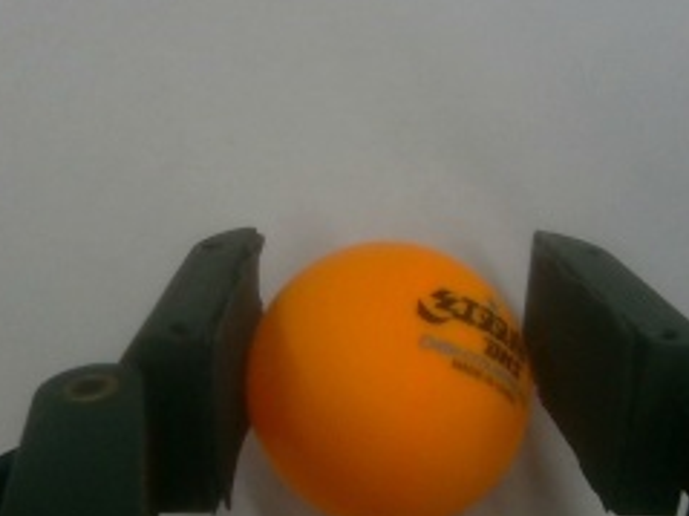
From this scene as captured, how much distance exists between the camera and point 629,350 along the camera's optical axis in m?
0.07

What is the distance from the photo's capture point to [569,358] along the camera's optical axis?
0.08 m

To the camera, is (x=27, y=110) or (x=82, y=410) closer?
(x=82, y=410)

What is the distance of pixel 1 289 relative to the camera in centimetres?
12.3

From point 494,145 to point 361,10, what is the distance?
0.150ft

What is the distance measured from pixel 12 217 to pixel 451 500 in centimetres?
10.4

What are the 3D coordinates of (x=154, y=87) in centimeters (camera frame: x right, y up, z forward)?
(-4.3, 3.8, 13.9)

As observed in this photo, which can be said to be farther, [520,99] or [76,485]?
[520,99]

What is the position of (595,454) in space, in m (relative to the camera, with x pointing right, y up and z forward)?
(0.030, -0.023, 0.075)

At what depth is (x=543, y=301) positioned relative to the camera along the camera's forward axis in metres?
0.09

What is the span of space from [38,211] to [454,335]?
0.311 ft

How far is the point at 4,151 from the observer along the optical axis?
0.13 m

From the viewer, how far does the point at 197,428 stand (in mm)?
69

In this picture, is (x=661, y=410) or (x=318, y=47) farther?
(x=318, y=47)

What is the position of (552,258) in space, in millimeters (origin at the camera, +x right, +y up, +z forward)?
(28, 0, 85)

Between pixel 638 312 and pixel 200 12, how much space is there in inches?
4.68

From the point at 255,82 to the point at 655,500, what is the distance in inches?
4.31

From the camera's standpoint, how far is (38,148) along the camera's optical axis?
0.13m

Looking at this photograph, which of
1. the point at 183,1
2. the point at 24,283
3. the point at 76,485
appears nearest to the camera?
the point at 76,485

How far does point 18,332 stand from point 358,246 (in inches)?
2.96

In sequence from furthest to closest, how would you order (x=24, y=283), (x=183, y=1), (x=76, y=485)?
(x=183, y=1)
(x=24, y=283)
(x=76, y=485)

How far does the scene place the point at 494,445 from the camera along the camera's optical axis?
0.08 metres

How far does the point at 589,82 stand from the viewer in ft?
0.45
